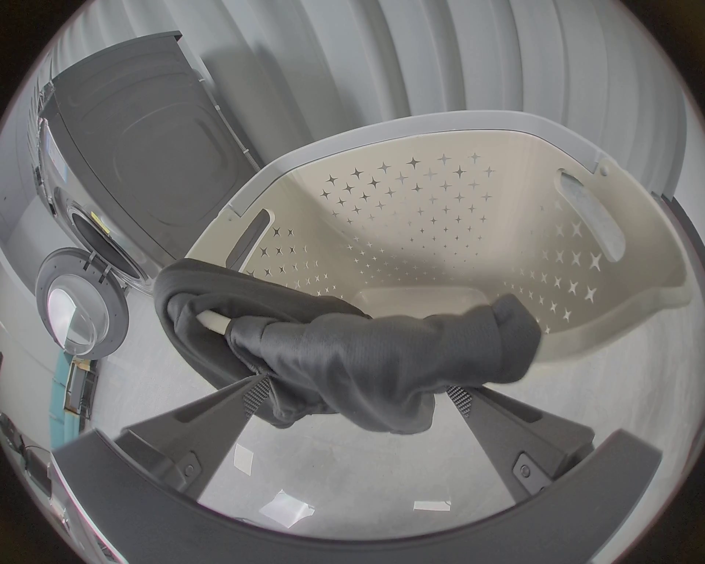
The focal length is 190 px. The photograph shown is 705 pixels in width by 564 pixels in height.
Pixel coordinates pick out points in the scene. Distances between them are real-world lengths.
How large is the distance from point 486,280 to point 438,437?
1.021ft

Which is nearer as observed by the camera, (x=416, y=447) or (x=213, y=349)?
(x=213, y=349)

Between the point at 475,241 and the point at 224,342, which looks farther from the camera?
the point at 475,241

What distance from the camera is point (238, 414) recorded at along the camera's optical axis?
7.0 cm

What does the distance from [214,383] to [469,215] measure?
15.17 inches

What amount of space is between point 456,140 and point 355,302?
391 millimetres

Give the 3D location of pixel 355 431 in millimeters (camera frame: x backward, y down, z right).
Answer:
(-310, 290, 4)

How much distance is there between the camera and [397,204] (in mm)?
281

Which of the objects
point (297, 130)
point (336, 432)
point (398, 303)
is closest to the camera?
point (336, 432)

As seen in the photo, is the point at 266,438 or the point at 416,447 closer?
the point at 416,447

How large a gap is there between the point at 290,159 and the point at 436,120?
0.674 feet

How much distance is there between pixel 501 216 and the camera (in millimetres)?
233

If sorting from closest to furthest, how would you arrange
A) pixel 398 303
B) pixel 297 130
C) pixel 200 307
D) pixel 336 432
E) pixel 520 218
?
1. pixel 200 307
2. pixel 520 218
3. pixel 336 432
4. pixel 398 303
5. pixel 297 130

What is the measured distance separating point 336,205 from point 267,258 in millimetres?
141

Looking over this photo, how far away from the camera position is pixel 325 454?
0.295 metres

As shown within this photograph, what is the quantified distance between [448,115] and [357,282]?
0.370 meters

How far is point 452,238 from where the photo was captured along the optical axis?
1.001 ft

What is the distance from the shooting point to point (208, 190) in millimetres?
343

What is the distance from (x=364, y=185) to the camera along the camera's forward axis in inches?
10.51

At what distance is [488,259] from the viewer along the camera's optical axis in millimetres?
303

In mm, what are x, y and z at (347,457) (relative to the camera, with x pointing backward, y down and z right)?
(-282, 335, -12)

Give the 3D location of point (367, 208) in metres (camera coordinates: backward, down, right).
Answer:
(-0.299, -0.118, 0.023)

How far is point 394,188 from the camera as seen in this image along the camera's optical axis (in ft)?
0.852
